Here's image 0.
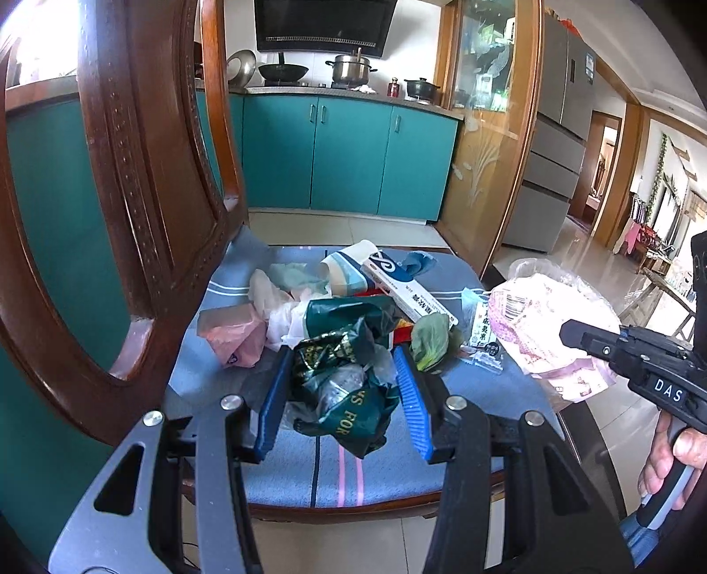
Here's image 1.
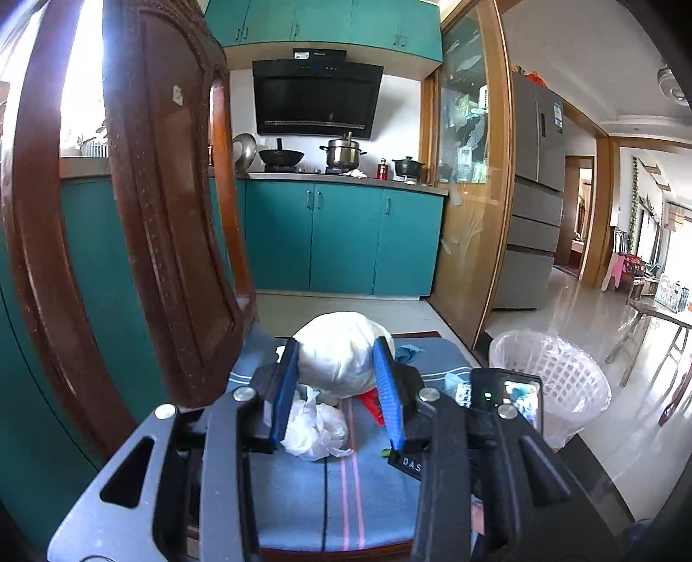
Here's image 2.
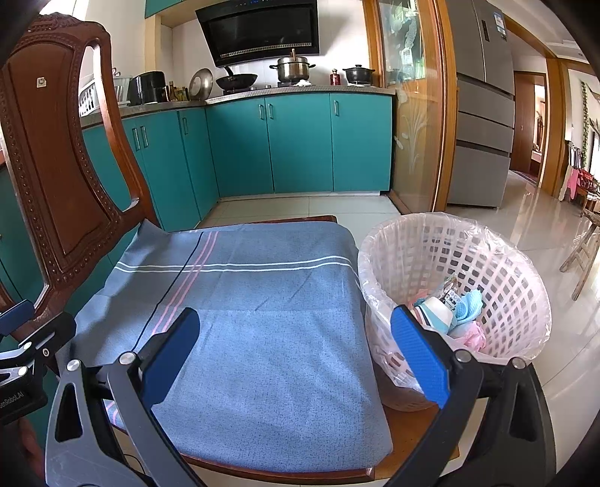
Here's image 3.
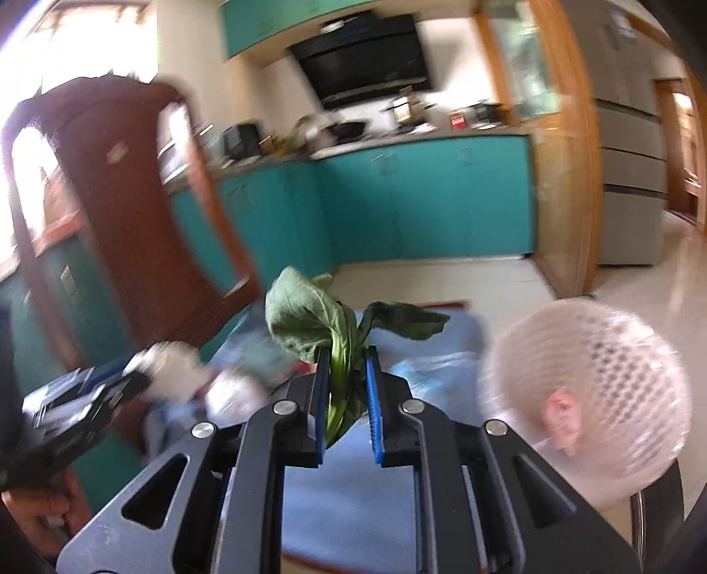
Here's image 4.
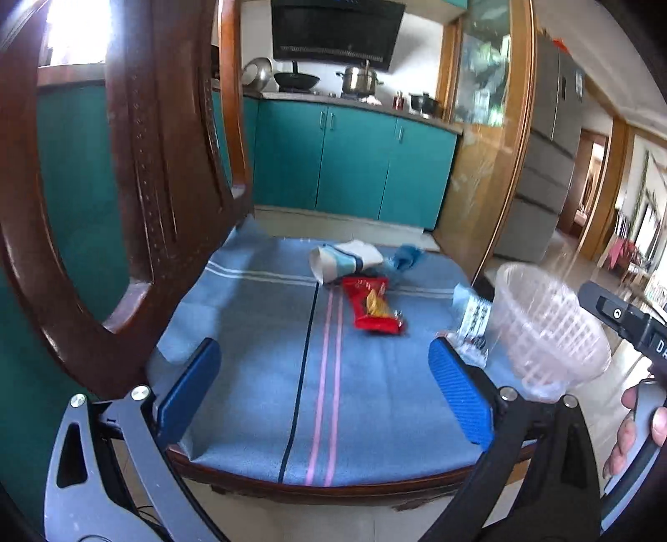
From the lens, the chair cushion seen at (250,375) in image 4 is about 23 cm away.
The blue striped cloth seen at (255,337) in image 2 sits 23 cm from the camera.
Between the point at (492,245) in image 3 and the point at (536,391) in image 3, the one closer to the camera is the point at (536,391) in image 3.
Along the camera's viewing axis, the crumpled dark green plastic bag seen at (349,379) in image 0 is 11 cm out.
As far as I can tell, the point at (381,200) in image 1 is 158 cm from the camera.
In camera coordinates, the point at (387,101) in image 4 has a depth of 164 cm.
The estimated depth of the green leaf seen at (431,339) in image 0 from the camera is 27 cm.
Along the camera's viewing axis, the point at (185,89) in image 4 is 20 cm out.
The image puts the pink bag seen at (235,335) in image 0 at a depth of 23 cm.
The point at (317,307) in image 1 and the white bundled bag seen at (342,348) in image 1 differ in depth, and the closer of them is the white bundled bag seen at (342,348) in image 1.
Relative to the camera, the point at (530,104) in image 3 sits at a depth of 99 cm.
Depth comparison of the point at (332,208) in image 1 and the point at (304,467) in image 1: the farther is the point at (332,208) in image 1.
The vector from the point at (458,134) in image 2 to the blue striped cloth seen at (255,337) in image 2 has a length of 167 cm.
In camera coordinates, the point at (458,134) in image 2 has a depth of 114 cm.
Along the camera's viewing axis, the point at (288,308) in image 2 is 26 cm out.
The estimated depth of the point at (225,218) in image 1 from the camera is 42 cm.
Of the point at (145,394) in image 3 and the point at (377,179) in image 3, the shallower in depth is the point at (145,394) in image 3.
